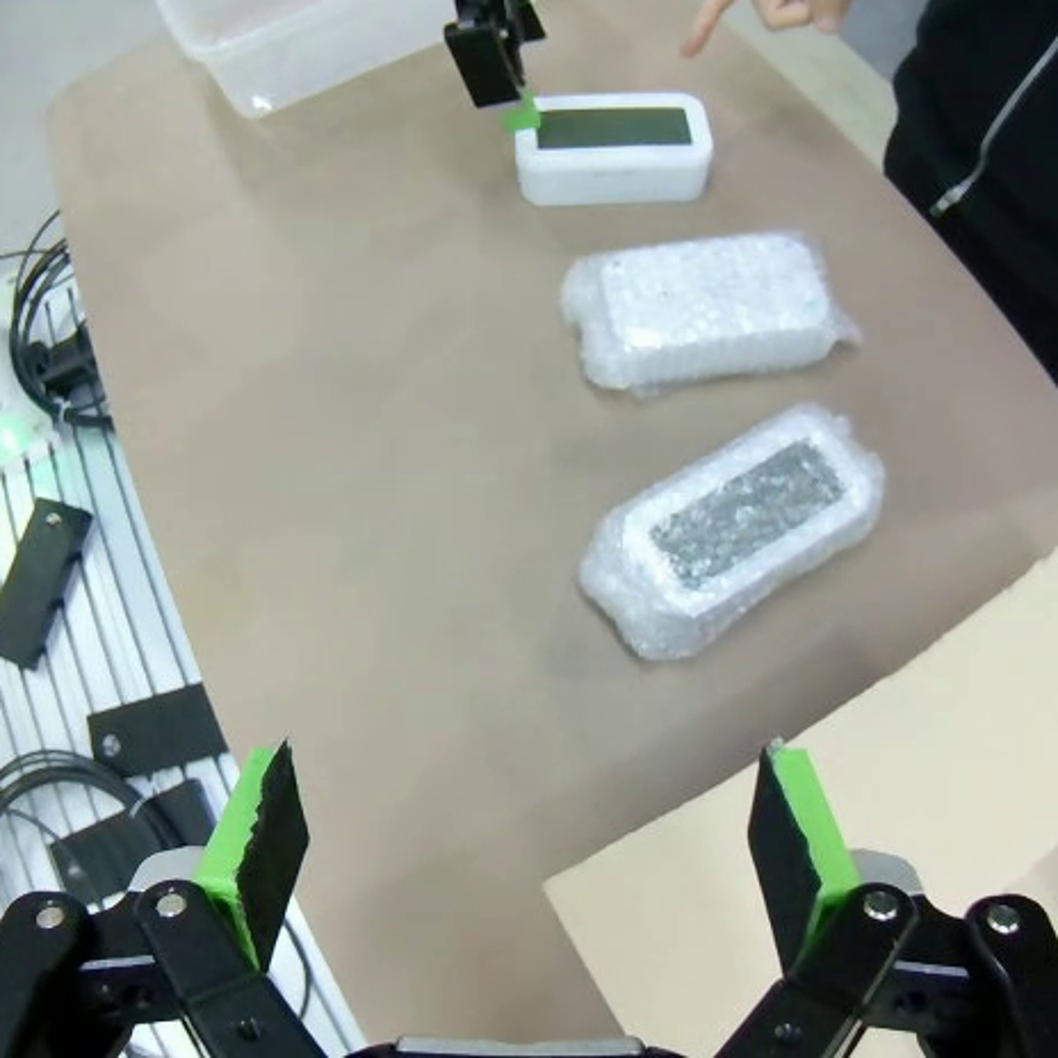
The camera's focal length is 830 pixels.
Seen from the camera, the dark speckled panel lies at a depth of 42.2 cm.
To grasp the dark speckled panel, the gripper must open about 3.9 cm.
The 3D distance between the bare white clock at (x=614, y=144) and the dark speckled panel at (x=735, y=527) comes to 28.4 cm.
